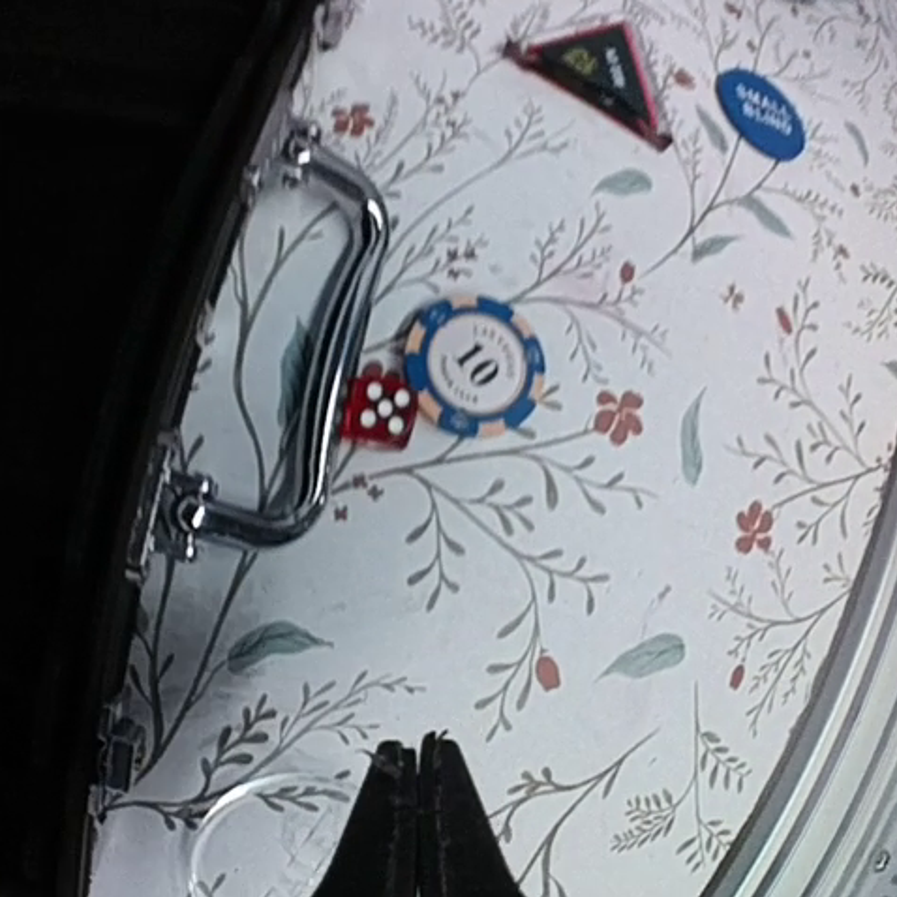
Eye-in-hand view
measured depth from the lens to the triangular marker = 202 millimeters
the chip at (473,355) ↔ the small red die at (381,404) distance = 28 millimeters
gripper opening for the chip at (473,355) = 40 millimeters
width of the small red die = 18 millimeters
